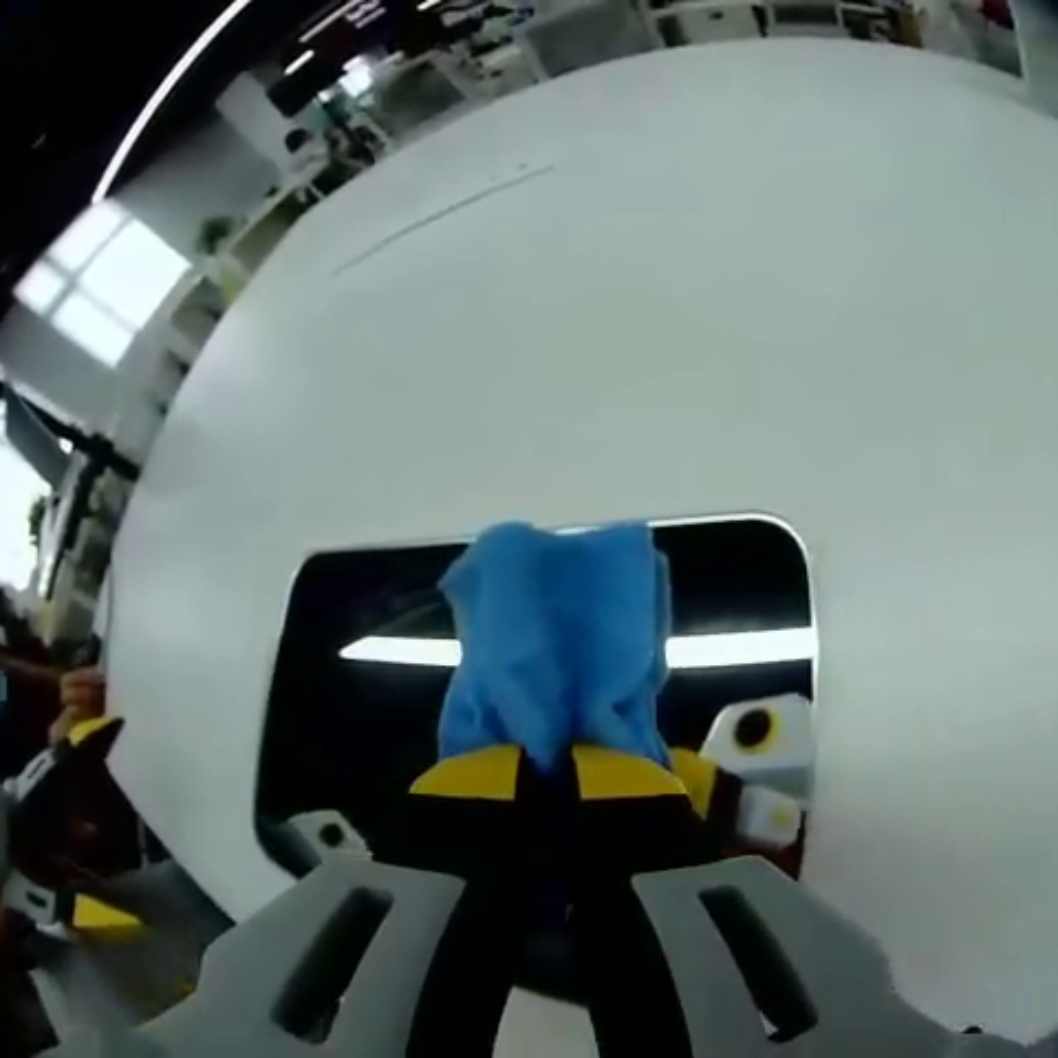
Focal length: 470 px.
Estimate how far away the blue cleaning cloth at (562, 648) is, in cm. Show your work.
Actual span ≈ 5.2 cm
Edges: (463, 648), (662, 648)
Span in pixels = 662 - 463 = 199 px
Distance from the camera = focal length · actual span / span in pixels = 470 · 5.2 / 199 = 12.3 cm
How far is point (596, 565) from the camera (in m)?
0.125
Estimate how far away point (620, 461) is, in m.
0.171
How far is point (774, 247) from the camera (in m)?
0.176
